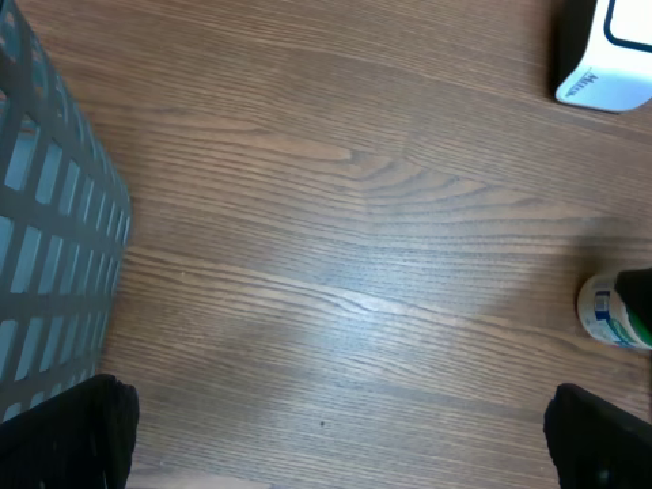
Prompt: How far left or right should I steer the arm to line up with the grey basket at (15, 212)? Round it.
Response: left: 11 cm

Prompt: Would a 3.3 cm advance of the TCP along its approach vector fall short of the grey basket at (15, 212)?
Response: yep

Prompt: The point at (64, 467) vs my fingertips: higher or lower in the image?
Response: lower

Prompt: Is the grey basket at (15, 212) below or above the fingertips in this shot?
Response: above

